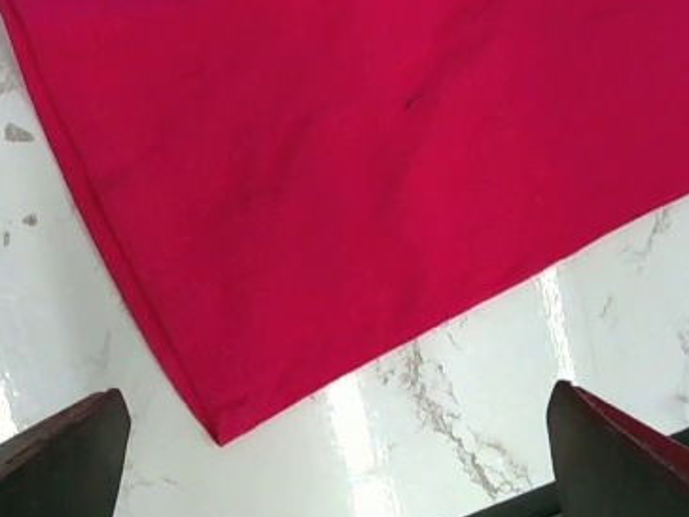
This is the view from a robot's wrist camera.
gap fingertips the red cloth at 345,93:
0.21 m
